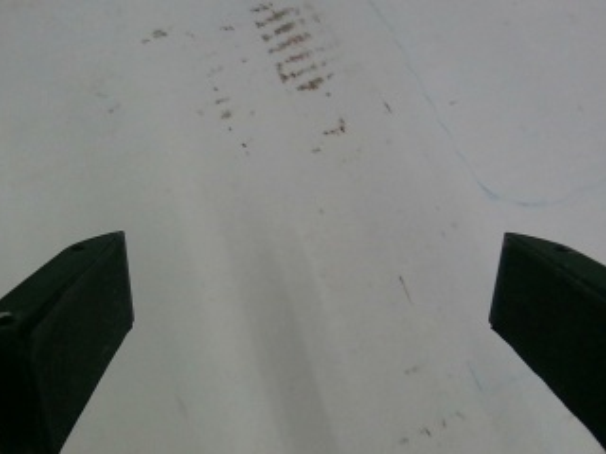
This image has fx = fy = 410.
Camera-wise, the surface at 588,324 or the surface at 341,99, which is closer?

the surface at 588,324

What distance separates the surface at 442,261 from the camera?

22.2 cm

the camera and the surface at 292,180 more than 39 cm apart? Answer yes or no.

no

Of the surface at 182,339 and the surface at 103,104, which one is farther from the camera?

the surface at 103,104

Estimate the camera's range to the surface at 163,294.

20.8 cm

